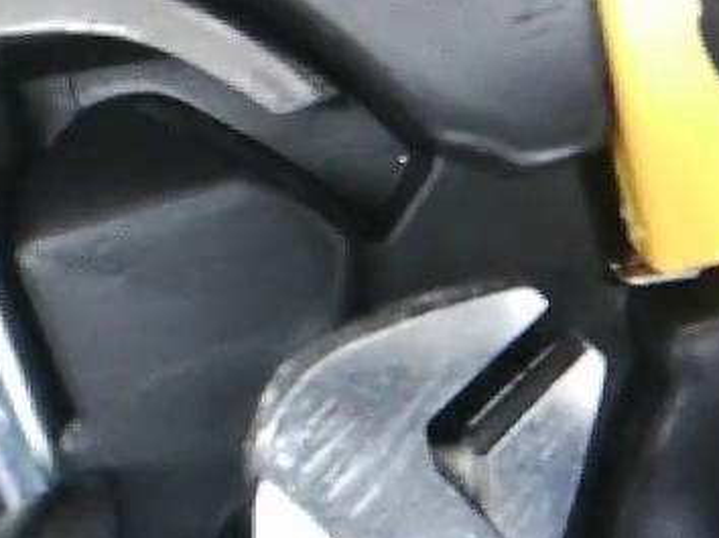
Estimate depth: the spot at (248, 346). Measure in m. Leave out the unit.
0.113

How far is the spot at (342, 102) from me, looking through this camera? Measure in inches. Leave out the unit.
4.6

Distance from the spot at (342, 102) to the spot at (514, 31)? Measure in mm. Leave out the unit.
24

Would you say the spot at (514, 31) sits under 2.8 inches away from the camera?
no

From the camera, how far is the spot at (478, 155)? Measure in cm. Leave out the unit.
10.5

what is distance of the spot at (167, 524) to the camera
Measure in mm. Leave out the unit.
118

